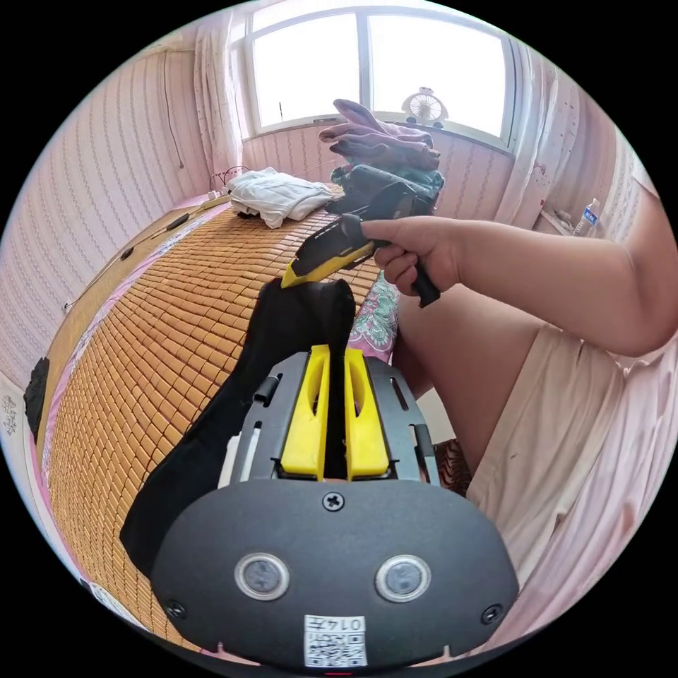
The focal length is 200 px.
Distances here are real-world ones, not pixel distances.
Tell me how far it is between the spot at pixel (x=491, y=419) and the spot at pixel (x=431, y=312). My estimate is 6.2 in.
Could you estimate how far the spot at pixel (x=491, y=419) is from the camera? The spot at pixel (x=491, y=419) sits about 6.4 in away.
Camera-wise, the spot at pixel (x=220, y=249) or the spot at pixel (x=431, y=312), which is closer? The closer one is the spot at pixel (x=431, y=312).
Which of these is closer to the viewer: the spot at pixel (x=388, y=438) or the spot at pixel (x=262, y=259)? The spot at pixel (x=388, y=438) is nearer.
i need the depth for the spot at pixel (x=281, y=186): It's 21.5 in away.
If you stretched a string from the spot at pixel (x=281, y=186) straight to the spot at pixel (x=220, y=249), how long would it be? It comes to 12.2 in.
